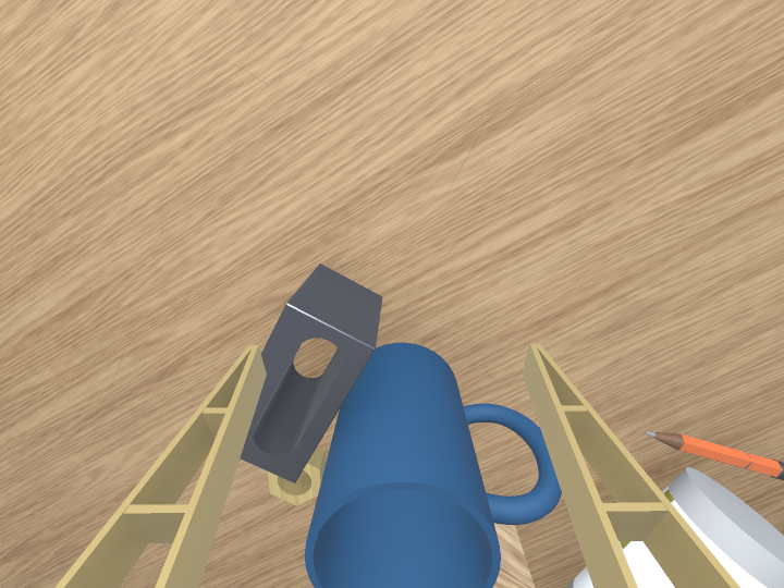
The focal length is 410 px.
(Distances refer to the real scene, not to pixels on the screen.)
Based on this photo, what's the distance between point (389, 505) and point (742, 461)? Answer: 8.5 inches
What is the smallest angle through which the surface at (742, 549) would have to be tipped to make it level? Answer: 45 degrees
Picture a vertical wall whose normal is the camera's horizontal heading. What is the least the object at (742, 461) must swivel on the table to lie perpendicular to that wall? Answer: 77 degrees
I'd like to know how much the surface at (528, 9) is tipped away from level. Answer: 0 degrees
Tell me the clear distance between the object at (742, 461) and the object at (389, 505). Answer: 3.6 inches
